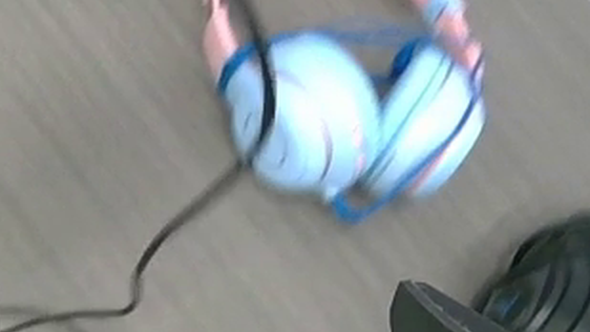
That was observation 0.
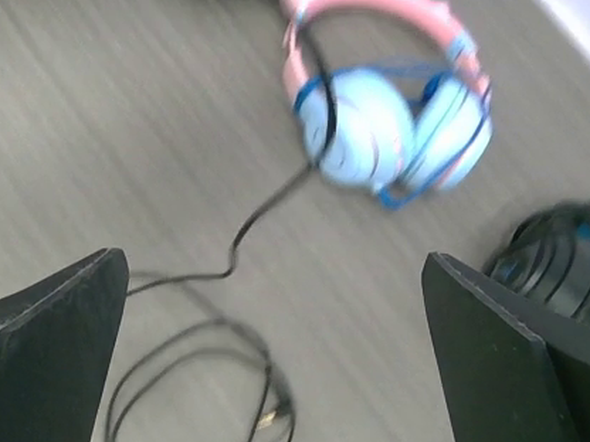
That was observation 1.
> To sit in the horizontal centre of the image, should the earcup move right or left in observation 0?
Left.
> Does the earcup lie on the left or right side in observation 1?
Right.
